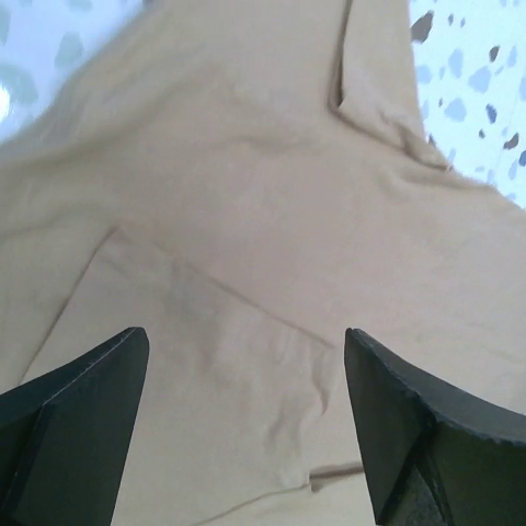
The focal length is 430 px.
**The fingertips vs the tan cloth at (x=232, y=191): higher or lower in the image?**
lower

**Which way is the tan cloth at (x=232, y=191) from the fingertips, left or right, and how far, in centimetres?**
left 1.1

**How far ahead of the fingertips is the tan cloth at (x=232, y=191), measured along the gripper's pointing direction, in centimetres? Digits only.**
11.5

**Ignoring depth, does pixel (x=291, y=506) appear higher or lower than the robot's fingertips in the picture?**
lower

